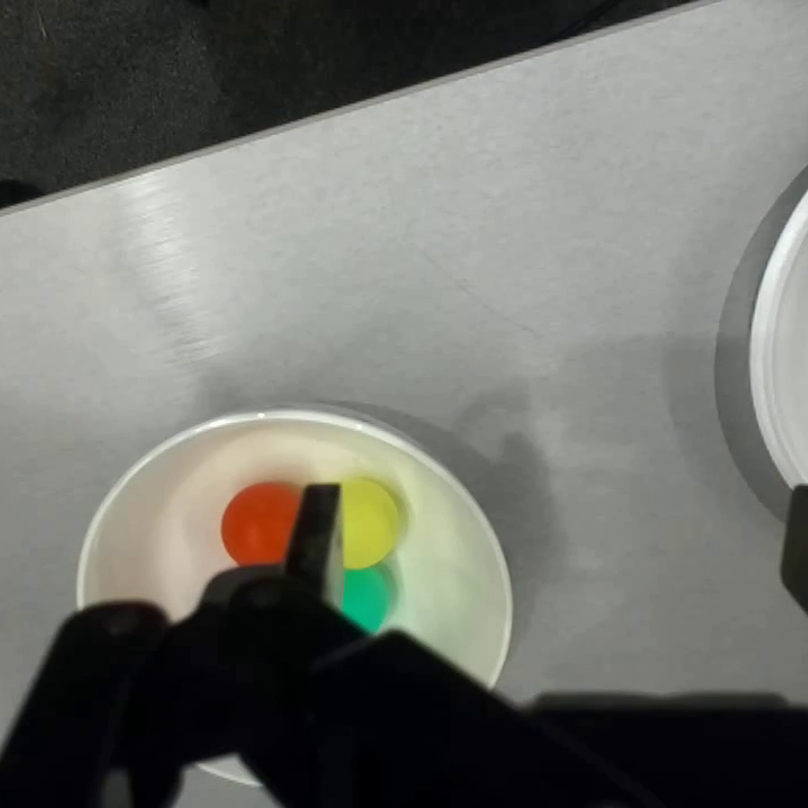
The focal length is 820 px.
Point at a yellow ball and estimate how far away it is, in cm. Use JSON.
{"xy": [369, 506], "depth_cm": 36.0}
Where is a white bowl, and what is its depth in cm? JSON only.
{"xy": [155, 553], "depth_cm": 36.7}
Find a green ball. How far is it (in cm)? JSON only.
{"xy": [365, 581], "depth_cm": 37.3}
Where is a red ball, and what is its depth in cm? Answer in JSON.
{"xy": [259, 514], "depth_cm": 36.3}
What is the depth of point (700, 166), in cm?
34.6
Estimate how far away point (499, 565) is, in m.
0.34
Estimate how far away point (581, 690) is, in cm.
43.6
